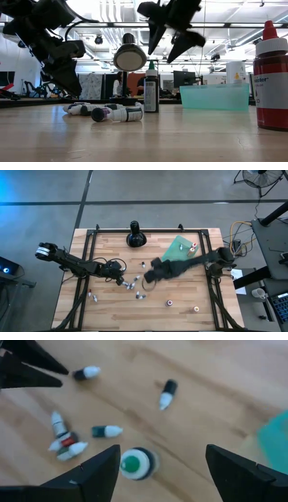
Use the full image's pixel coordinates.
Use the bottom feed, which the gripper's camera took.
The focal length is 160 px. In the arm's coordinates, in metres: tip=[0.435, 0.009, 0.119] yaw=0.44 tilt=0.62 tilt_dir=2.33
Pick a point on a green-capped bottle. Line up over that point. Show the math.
Green-capped bottle: pixel (136, 464)
Spot straight below the gripper: (177, 457)
Error right in the picture ≈ -0.032 m
Error up in the picture ≈ -0.008 m
Picture right, in the arm's axes = (cos(yaw), sin(yaw)) = (cos(0.44), sin(0.44)) = (0.905, 0.426)
Picture up, in the arm's axes = (-sin(yaw), cos(yaw)) = (-0.426, 0.905)
Move = error right * picture right + error up * picture up = -0.032 * (0.905, 0.426) + (-0.008) * (-0.426, 0.905) = (-0.026, -0.021) m
New position = tip + move = (0.435, 0.009) + (-0.026, -0.021) = (0.409, -0.012) m
Length of the move = sqrt((-0.026)^2 + (-0.021)^2) = 0.033 m
Lined up before the move (within 0.02 m)? 0.033 >= 0.02, so no
